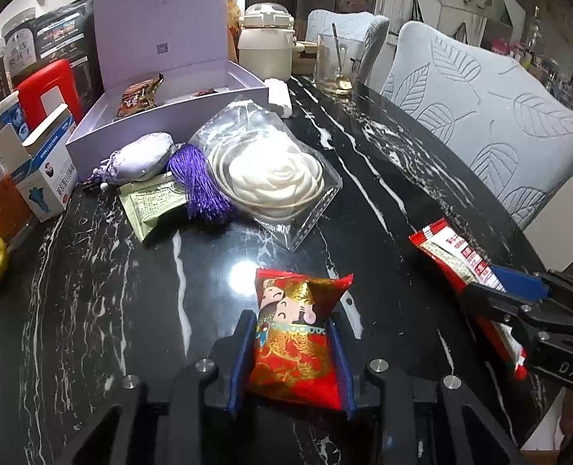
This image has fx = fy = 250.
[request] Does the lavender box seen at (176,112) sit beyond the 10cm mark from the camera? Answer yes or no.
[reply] yes
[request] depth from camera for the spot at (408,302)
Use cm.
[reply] 14.3cm
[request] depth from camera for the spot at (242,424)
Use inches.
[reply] 3.7in
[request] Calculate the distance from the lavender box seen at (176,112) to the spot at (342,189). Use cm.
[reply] 17.3cm
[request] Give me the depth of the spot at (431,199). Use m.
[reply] 0.214m
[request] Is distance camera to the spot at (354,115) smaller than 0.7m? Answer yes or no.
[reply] yes
